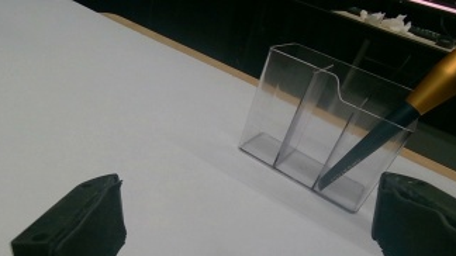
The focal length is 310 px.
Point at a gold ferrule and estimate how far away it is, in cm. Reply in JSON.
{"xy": [455, 72], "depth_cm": 21.7}
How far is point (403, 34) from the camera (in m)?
1.100
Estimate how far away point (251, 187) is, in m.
0.264
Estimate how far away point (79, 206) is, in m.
0.072
